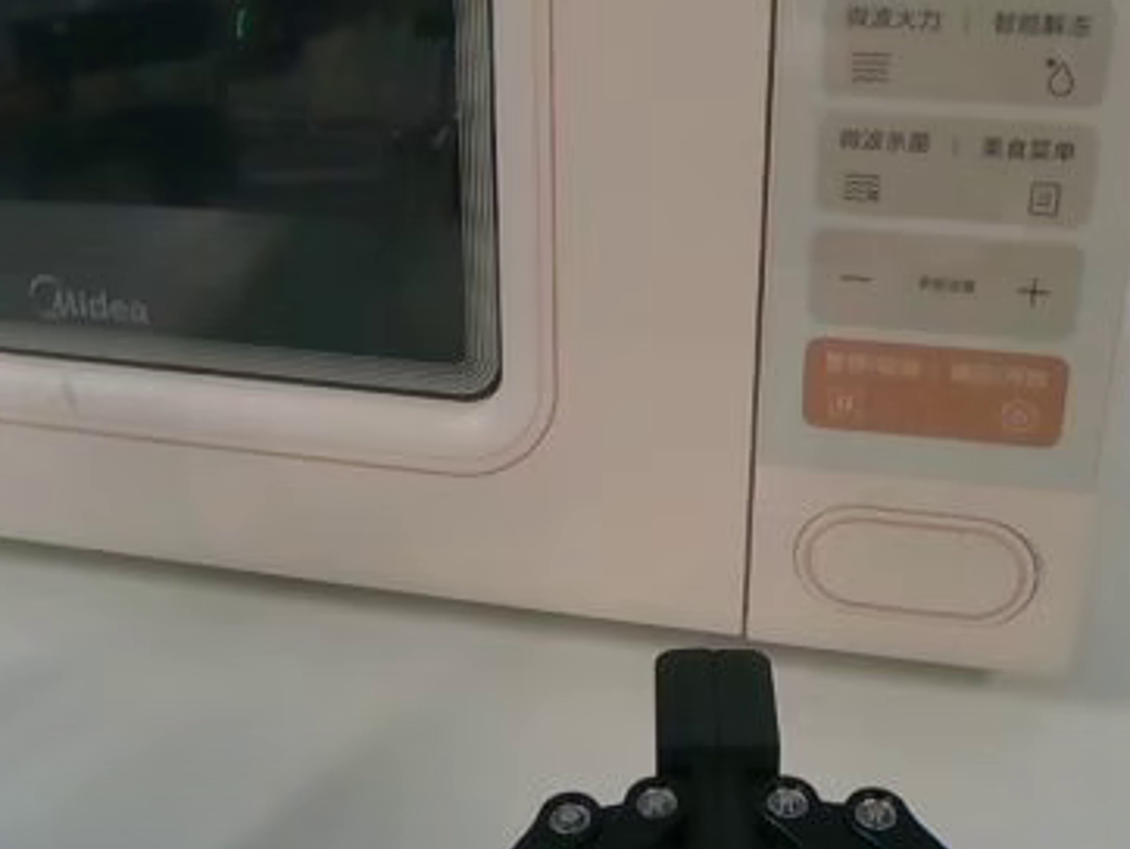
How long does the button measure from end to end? Measured along its longest side, the button is about 5.8 cm.
